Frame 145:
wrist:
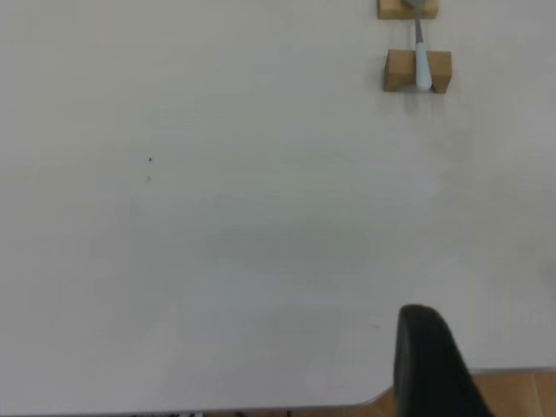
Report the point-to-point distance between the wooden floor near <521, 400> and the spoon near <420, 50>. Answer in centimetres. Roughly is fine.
102
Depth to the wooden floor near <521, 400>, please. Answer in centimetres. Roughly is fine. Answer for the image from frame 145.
129
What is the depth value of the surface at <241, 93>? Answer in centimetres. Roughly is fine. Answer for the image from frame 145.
59
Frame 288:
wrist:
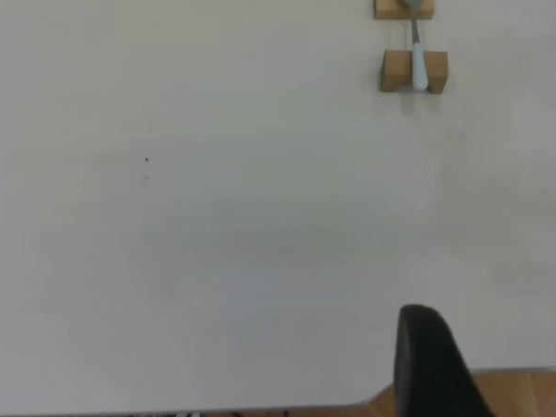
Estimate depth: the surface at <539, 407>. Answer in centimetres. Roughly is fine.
128
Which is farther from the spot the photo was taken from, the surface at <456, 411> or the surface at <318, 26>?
surface at <318, 26>
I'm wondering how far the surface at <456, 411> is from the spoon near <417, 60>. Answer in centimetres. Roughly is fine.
51
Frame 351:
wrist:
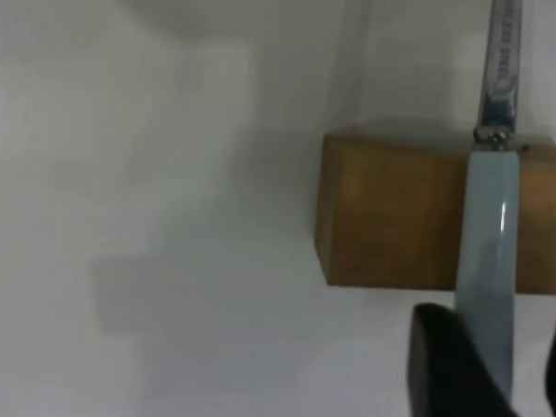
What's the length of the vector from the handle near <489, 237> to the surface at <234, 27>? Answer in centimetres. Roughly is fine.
8
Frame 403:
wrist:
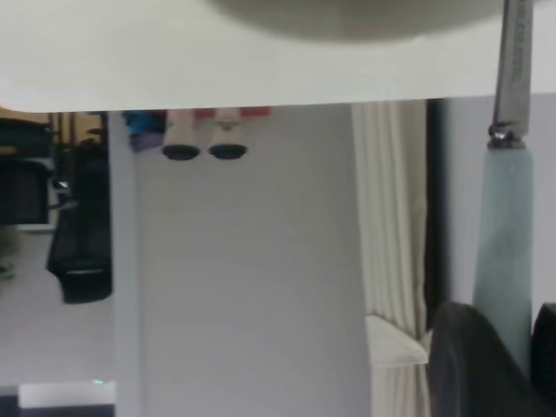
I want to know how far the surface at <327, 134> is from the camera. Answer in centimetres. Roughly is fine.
126
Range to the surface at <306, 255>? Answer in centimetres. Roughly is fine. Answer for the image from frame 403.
127
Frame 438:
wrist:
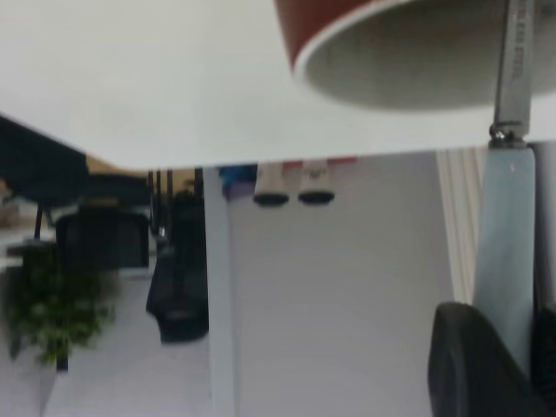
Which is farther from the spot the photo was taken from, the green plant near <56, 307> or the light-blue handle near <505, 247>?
green plant
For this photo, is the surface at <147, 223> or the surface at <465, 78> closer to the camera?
surface at <465, 78>
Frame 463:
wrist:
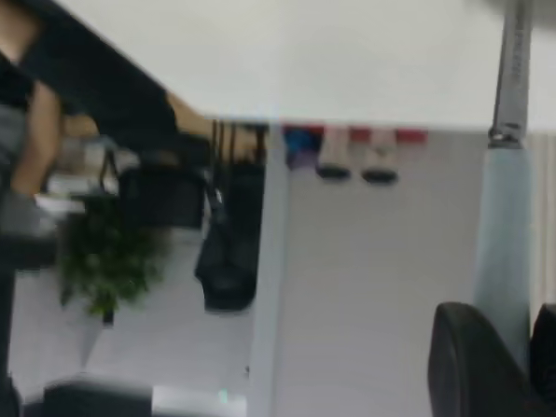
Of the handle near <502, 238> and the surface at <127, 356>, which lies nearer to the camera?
handle near <502, 238>
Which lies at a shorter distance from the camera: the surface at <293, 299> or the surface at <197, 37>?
surface at <197, 37>
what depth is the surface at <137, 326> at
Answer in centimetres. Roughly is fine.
416
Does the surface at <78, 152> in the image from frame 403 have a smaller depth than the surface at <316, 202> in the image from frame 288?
No
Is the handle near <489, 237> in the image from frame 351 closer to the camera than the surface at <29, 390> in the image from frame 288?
Yes
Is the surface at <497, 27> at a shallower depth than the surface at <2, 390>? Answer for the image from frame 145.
No
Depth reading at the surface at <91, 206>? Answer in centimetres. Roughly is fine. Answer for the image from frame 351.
16
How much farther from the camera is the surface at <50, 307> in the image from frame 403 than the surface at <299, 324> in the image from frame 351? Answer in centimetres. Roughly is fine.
350
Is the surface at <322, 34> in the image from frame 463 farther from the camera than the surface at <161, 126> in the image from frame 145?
No
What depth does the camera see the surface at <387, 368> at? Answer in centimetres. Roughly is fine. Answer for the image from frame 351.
18
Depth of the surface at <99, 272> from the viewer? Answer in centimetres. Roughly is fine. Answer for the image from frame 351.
17
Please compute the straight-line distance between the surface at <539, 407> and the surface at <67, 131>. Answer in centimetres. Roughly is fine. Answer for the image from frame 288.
118
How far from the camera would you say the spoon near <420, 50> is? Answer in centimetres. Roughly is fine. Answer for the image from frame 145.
56
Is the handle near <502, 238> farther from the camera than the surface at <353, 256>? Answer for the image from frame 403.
No
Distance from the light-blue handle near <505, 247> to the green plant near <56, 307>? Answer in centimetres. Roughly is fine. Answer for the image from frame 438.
435
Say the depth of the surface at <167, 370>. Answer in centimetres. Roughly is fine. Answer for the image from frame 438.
384
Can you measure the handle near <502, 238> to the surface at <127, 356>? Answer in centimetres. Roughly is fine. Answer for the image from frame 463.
436
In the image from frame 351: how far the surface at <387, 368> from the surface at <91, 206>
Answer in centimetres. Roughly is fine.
10
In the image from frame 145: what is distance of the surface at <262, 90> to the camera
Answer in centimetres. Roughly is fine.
59
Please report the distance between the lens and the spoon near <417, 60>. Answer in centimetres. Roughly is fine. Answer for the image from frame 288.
55
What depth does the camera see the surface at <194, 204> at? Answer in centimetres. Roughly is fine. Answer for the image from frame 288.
54
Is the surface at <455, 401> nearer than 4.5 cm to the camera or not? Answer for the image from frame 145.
No
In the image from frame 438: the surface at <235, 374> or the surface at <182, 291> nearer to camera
surface at <235, 374>
